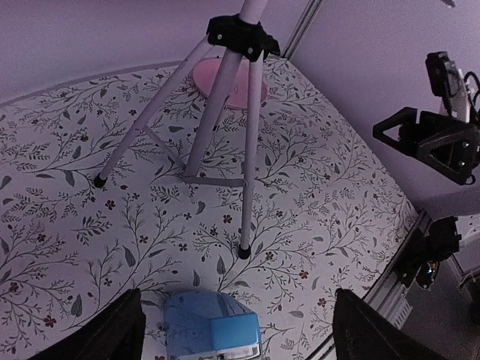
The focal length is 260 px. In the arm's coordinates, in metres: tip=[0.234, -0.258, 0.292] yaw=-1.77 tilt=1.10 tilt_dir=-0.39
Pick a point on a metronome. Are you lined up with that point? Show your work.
Metronome: pixel (212, 331)
Where the gripper would land if lowered vertically: (173, 322)
Error right in the picture ≈ 0.013 m
Error up in the picture ≈ -0.009 m
Picture right, in the arm's axes = (cos(yaw), sin(yaw)) = (cos(-1.77), sin(-1.77)) = (-0.198, -0.980)
Picture up, in the arm's axes = (-sin(yaw), cos(yaw)) = (0.980, -0.198)
Move = error right × picture right + error up × picture up = 0.013 × (-0.198, -0.980) + (-0.009) × (0.980, -0.198) = (-0.011, -0.011) m
New position = tip + move = (0.234, -0.258) + (-0.011, -0.011) = (0.223, -0.269) m
Length of the move = √((-0.011)² + (-0.011)²) = 0.016 m
Lined up (within 0.02 m)? 0.016 < 0.02, so yes
